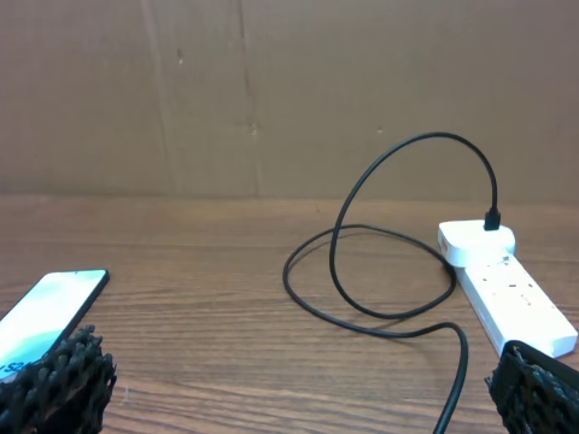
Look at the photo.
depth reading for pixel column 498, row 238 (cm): 37.8
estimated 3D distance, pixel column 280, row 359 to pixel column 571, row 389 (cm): 28.7
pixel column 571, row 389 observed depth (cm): 6.8
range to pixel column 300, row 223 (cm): 56.0
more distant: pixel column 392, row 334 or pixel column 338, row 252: pixel column 338, row 252
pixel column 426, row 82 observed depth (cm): 53.0
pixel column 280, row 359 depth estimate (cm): 33.4
